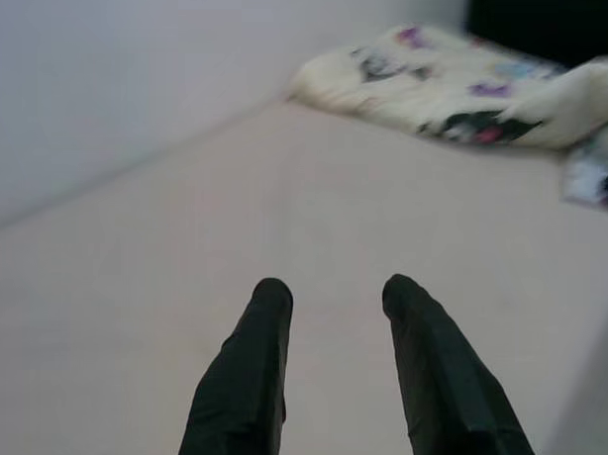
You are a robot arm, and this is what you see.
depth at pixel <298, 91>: 40.6 inches.
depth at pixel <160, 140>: 35.0 inches.
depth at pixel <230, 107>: 38.4 inches.
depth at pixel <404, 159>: 32.6 inches.
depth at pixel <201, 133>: 37.4 inches.
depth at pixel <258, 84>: 39.6 inches.
